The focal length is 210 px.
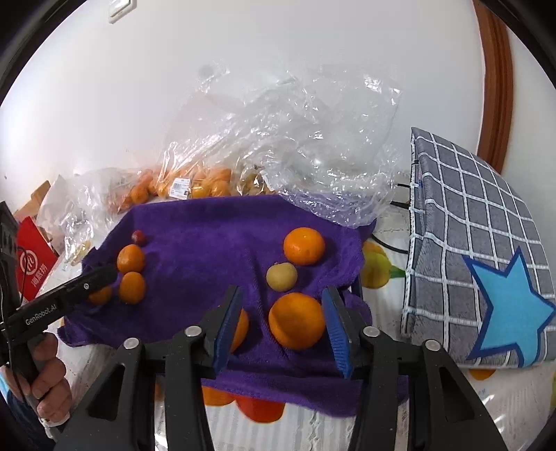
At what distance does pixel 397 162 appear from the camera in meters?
0.207

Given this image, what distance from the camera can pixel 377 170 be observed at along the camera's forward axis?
0.722ft

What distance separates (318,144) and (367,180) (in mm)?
79

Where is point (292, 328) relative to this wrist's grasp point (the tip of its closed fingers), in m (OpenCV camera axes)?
(0.005, 0.025, 0.005)

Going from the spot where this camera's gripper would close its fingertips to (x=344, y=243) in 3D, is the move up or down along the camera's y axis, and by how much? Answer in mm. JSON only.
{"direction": "up", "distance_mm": 29}

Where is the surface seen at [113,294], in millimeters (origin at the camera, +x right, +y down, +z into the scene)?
(-213, 73, 200)

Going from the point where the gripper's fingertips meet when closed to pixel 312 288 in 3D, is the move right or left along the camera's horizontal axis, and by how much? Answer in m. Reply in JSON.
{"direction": "right", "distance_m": 0.026}

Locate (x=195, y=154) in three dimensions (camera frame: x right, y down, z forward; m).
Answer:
(-0.159, -0.151, 0.350)

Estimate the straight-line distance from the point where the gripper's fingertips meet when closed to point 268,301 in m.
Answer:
0.061

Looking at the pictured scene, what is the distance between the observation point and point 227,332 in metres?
0.082

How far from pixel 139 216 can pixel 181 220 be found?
0.084m

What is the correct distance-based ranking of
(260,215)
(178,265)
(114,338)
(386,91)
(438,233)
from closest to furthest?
(114,338) → (386,91) → (438,233) → (178,265) → (260,215)

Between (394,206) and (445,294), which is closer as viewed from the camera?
(445,294)

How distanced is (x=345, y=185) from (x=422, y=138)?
0.159 m

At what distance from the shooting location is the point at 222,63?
0.952ft

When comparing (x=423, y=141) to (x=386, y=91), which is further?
(x=423, y=141)

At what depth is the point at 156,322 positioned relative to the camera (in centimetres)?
17.6

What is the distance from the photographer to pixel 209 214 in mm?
278

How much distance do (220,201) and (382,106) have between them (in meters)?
0.224

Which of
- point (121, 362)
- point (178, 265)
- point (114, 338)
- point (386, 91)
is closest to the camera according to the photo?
point (121, 362)

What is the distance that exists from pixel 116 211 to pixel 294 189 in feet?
1.151

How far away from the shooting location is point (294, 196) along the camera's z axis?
246mm

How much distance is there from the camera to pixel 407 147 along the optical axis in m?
0.358

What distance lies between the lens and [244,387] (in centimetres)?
11.0

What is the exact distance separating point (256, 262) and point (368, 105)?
20.1 cm

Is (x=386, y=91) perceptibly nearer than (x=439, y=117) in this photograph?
Yes

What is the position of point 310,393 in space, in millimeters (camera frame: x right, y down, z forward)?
(17, 94, 101)
